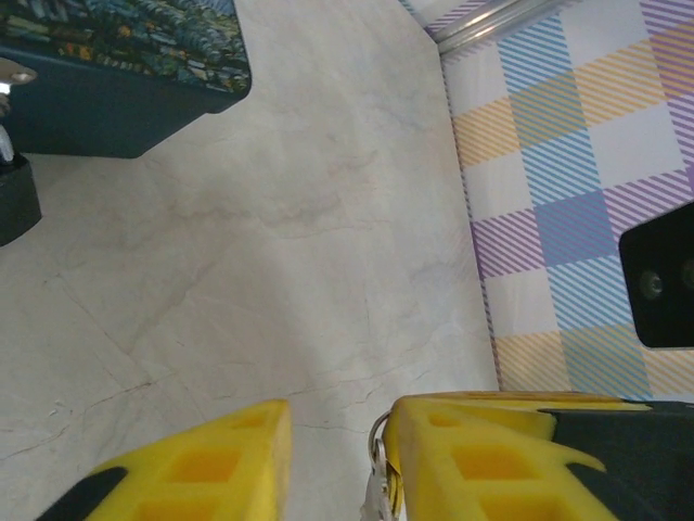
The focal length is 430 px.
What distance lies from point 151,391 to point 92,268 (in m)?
0.058

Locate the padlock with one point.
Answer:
[13,207]

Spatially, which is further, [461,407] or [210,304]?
[210,304]

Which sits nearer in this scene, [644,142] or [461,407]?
[461,407]

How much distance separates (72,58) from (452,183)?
1.674 ft

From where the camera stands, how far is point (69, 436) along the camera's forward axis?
15.7 centimetres

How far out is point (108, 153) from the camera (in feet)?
0.609

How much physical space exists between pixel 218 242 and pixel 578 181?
0.528 metres

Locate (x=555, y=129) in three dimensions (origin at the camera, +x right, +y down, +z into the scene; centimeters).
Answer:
(30.2, -18.6, 59.4)

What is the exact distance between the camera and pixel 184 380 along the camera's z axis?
0.655 ft

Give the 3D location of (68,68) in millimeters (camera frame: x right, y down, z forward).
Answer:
(-72, -51, 111)

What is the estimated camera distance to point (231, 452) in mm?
69

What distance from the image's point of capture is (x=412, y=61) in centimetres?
54.1

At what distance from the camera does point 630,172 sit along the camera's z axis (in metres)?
0.541

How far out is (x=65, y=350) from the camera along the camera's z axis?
0.530 ft

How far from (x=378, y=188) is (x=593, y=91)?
0.388 m

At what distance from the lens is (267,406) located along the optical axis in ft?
0.279

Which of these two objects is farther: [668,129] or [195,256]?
[668,129]
